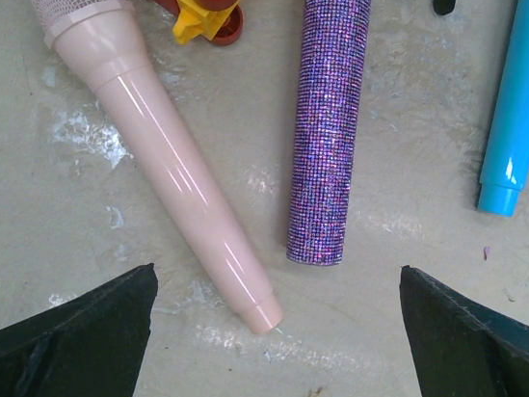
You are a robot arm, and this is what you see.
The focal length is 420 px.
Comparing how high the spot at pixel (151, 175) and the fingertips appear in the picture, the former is higher.
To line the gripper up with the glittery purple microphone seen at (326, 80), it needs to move 2.4cm to the right.
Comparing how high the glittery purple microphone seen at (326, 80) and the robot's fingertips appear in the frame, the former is higher.
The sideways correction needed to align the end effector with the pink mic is 9.5cm to the left.
